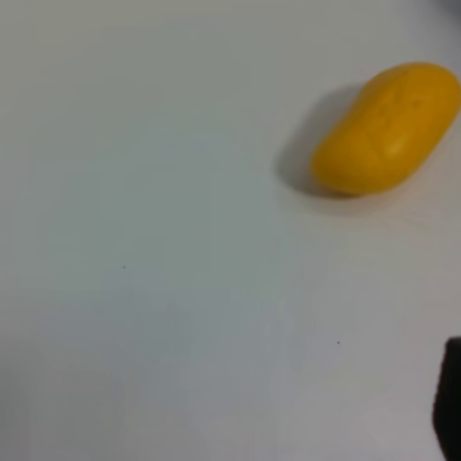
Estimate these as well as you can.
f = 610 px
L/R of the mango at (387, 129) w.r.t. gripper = Right.
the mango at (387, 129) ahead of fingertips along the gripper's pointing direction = 0.274 m.
